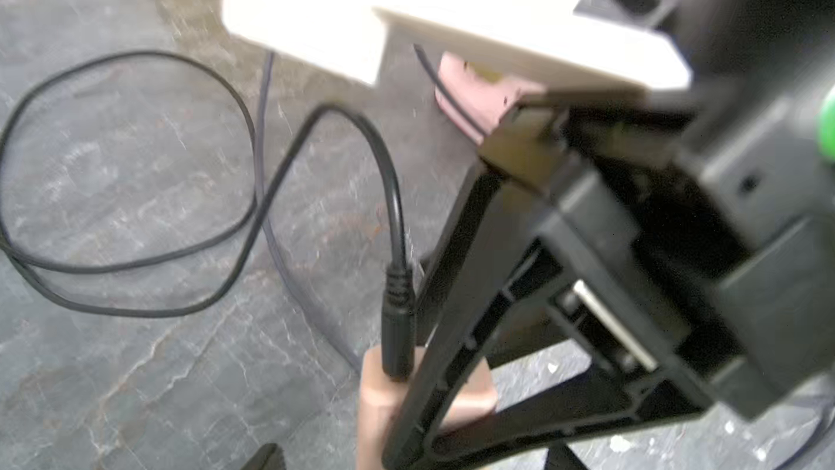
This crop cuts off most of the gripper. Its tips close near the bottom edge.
1. how far is the hand from the pink charger adapter at pixel <372, 443> at the finger tips
Options: 4.0 centimeters | 2.3 centimeters
2.3 centimeters
